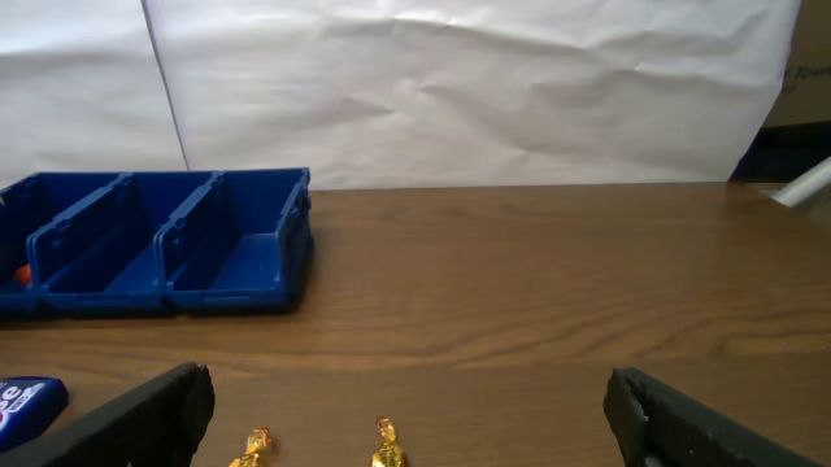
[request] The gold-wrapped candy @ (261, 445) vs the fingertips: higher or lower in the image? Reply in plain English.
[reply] The gold-wrapped candy @ (261, 445) is lower in the image.
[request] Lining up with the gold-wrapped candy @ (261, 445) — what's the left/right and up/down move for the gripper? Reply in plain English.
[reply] I'd say 3.8 inches to the left and 6.4 inches down.
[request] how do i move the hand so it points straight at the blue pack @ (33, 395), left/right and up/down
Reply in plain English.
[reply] 9.8 inches to the left and 5.7 inches down, roughly.
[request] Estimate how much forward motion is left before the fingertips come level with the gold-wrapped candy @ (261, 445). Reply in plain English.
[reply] 3.7 inches.
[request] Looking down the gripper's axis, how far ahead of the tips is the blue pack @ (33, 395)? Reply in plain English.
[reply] 4.5 inches forward.
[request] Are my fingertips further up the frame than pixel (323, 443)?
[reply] Yes.
